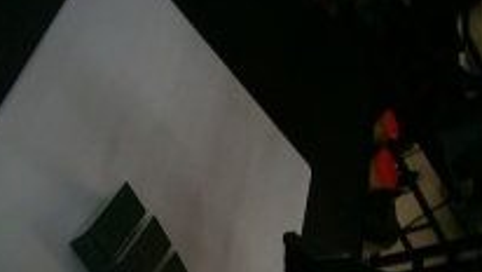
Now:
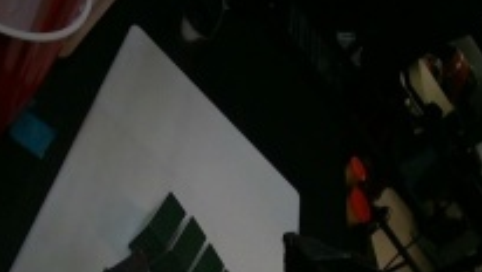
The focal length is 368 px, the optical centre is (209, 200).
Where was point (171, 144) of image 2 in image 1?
[148, 103]
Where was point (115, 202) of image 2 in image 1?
[59, 183]
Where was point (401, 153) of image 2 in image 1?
[444, 118]
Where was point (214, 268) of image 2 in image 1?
out of view
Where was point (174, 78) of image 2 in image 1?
[161, 12]
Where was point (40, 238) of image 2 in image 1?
out of view
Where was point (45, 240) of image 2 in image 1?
out of view
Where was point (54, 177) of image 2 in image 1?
out of view
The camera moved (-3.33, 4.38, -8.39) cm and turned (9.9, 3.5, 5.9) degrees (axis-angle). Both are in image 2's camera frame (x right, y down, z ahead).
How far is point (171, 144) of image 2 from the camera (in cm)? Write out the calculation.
Same point in image 1: (148, 103)
Lens distortion: small, but non-square pixels can throw off triangulation
Depth by eye ≈ 39.1 cm
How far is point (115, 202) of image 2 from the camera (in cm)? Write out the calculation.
Same point in image 1: (59, 183)
Lens distortion: small
With the camera's turn undone = (59, 183) rotated by (-9.9, -3.5, -5.9) degrees = (33, 265)
Shift in x = 33 - 115 = -82 px
Pixels from centre = 33 - 209 = -176 px
Depth = (focal length × move right - pixels from centre × move ahead) / shift = (368 × (-3.33) - (-176) × (-8.39)) / (-82) = (-1225.44 - 1476.64) / (-82) = -2702.08 / (-82) = 33.0 cm
